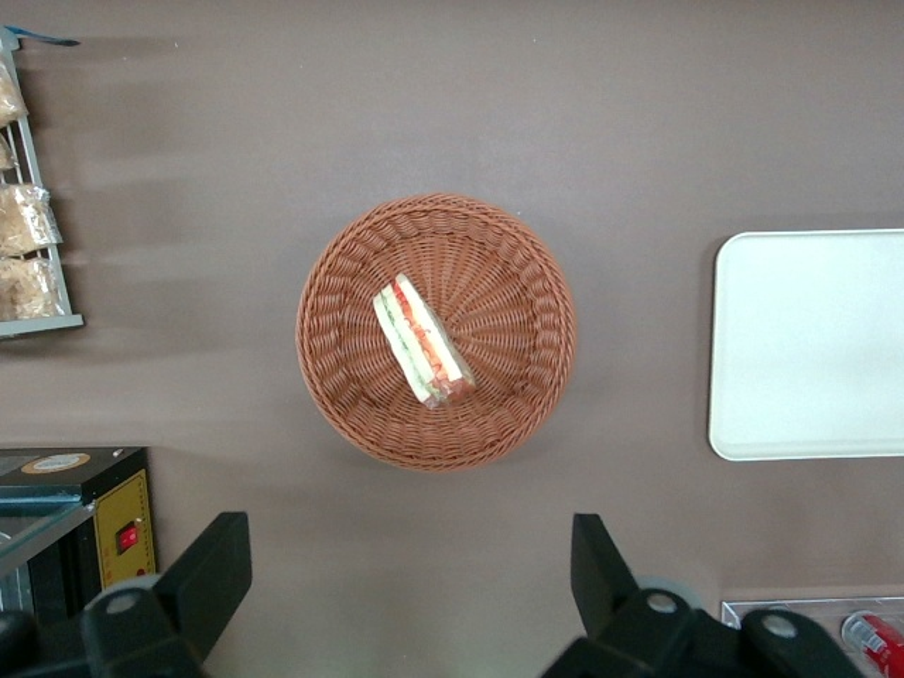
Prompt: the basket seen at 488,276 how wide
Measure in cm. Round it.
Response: It measures about 29 cm.

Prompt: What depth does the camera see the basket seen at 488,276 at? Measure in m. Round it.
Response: I'd say 0.61 m.

